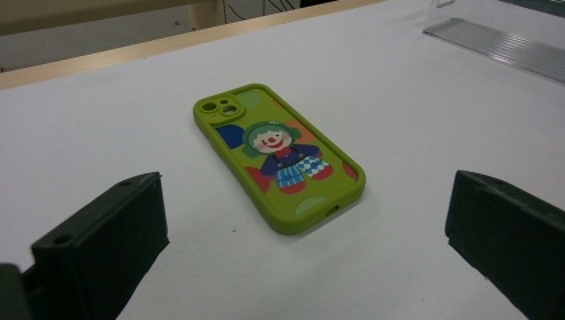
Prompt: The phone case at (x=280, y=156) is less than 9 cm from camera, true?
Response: no

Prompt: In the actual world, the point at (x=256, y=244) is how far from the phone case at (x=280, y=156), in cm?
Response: 6.8 cm

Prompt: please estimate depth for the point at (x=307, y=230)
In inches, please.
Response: 7.2 in

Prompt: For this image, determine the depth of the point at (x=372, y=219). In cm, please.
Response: 19.0 cm

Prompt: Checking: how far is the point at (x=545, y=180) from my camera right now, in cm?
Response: 22.0 cm

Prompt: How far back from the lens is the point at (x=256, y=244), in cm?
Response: 17.4 cm

